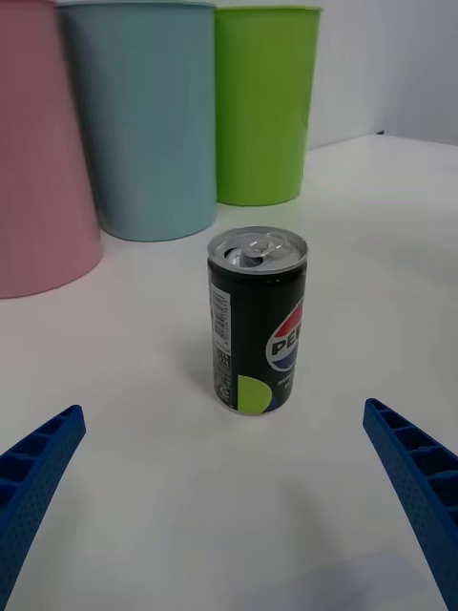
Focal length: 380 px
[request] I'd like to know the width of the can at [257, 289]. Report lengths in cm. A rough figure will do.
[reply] 5 centimetres
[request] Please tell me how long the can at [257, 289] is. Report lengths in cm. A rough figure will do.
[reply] 11 centimetres
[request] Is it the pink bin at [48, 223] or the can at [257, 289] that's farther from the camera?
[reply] The pink bin
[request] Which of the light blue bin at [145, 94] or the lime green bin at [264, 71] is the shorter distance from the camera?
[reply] The light blue bin
